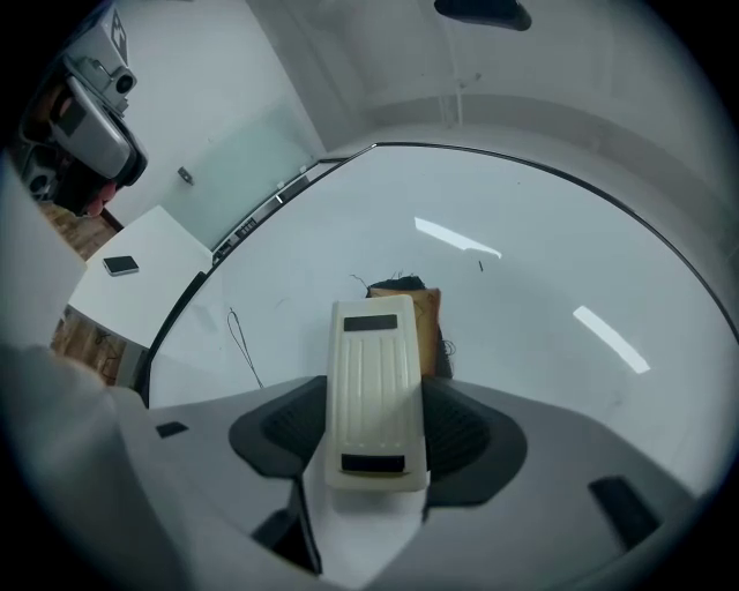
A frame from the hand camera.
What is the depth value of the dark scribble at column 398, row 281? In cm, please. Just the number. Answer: 12.7
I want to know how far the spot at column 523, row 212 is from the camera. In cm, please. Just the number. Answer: 14.6
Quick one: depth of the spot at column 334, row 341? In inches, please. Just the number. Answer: 3.9
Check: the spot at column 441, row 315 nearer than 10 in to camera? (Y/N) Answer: Y.
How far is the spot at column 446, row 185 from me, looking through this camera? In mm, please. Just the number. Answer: 209
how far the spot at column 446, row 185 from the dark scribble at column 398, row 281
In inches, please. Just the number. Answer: 7.2
